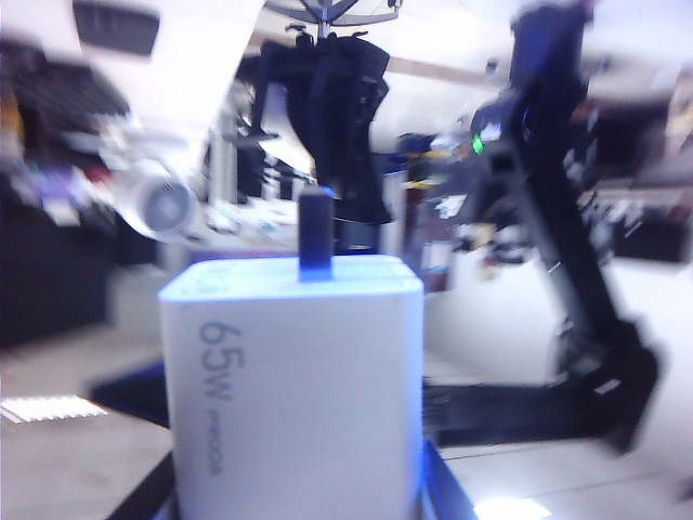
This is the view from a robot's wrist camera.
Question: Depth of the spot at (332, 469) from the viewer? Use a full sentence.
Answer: The estimated depth of the spot at (332, 469) from the camera is 8.1 cm.

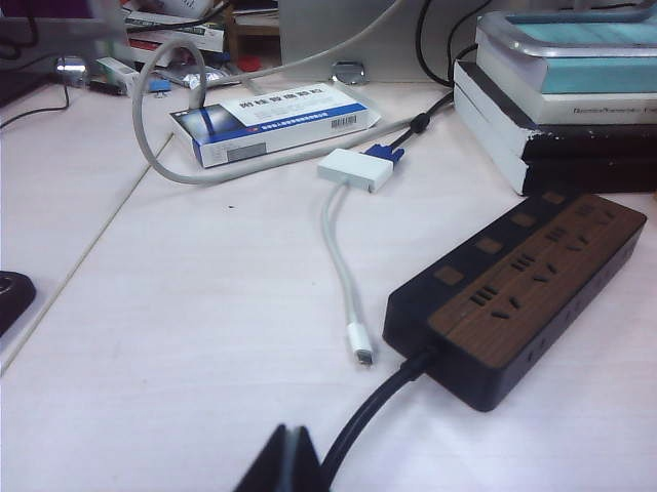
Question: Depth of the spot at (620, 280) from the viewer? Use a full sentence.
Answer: The estimated depth of the spot at (620, 280) from the camera is 31.3 cm.

